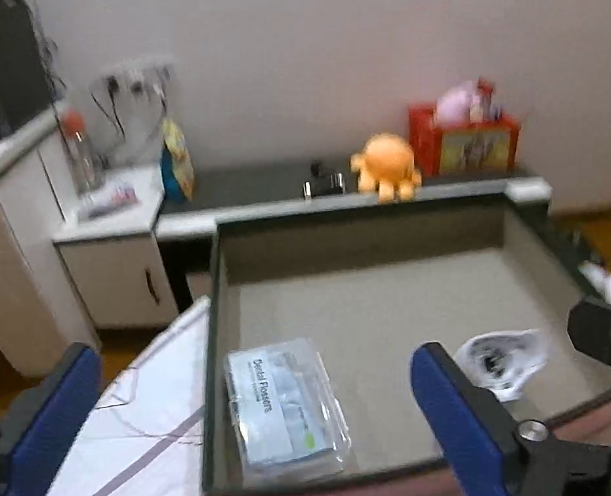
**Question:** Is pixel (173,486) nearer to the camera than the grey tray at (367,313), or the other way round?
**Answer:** The closer one is pixel (173,486).

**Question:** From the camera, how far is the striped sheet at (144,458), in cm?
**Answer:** It's about 21.7 cm away.

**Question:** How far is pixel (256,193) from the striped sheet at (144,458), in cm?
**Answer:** About 95.3 cm apart.

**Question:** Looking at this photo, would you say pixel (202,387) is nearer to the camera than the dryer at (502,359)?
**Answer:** No.

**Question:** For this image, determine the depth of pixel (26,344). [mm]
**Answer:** About 971 mm from the camera.

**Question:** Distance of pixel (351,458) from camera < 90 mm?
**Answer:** No.

